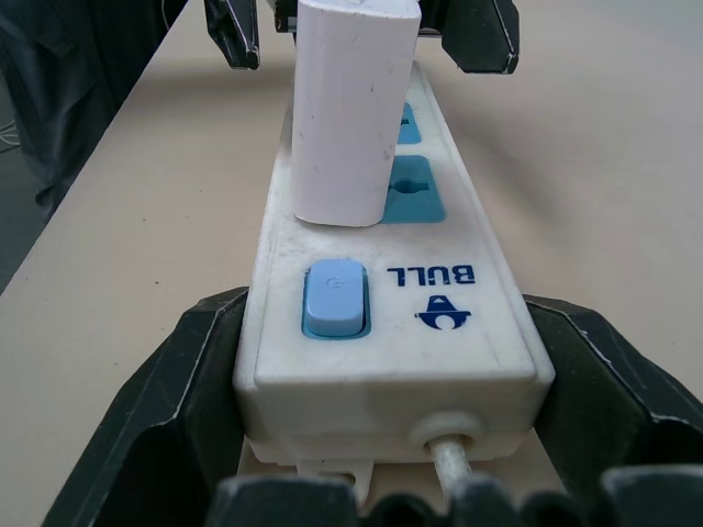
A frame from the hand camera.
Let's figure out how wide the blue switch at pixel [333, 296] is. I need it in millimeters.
12 millimeters
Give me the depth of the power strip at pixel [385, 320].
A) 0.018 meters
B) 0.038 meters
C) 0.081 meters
C
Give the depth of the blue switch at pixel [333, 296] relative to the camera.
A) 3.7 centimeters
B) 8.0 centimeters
B
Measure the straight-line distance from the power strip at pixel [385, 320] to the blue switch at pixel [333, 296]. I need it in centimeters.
1.1 centimeters
